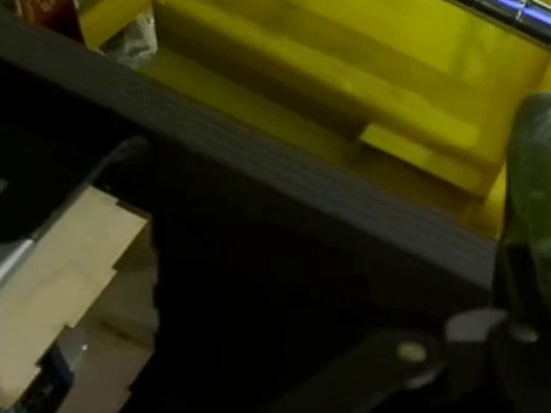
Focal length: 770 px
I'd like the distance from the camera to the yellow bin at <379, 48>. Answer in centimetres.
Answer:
49.6 cm.
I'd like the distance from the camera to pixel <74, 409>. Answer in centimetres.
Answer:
40.5 cm.
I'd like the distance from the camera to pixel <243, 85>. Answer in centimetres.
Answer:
53.1 cm.
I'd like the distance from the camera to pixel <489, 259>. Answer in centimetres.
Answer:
33.1 cm.
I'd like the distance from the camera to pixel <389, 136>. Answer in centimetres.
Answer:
47.3 cm.
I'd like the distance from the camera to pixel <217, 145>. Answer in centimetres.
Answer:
35.3 cm.
